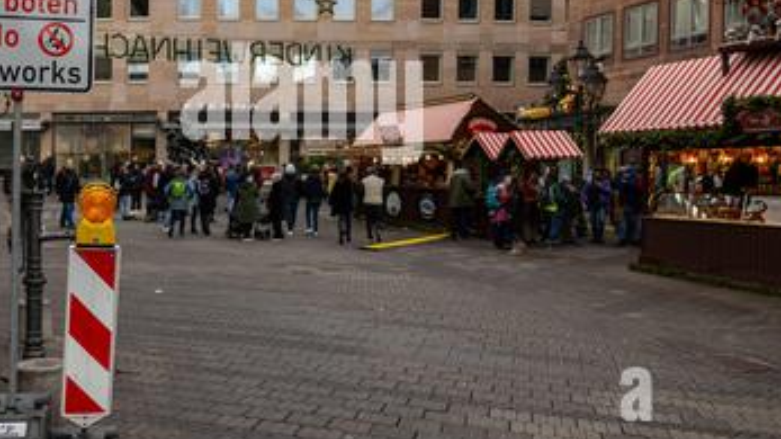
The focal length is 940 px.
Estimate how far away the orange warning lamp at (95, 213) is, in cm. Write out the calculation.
Endpoints: (96, 181), (95, 246)
Actual size ≈ 37.7 cm
Size in the image = √((96 − 95)² + (246 − 181)²) = 65 px
Depth = focal length × actual size / size in the image = 940 × 37.7 / 65 = 545.2 cm
